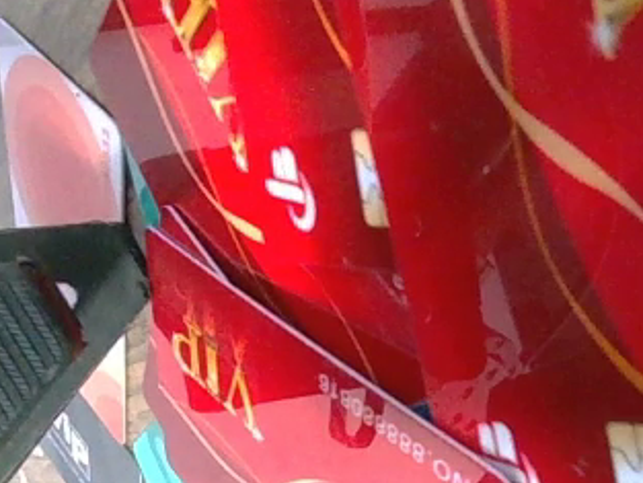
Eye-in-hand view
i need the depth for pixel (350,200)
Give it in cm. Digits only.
9.6
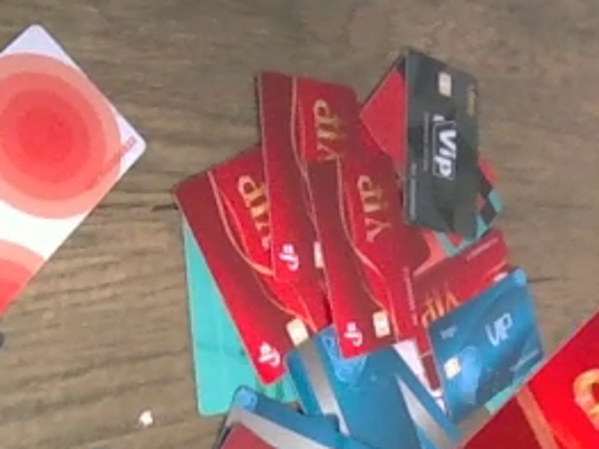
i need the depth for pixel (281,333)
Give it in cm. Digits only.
36.7
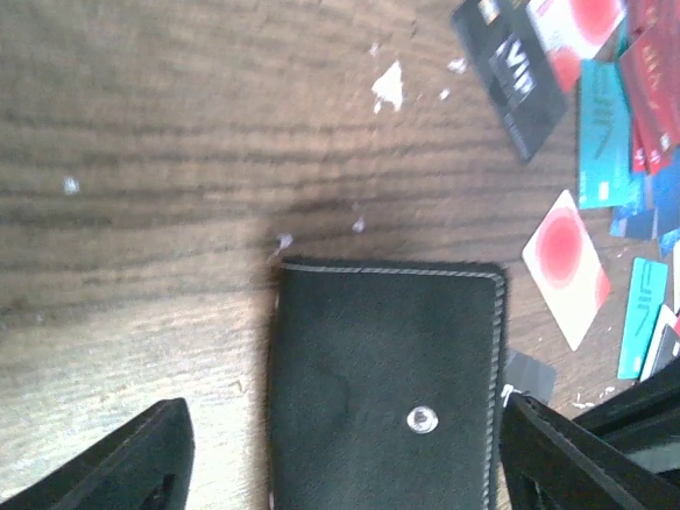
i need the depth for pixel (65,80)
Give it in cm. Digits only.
12.5
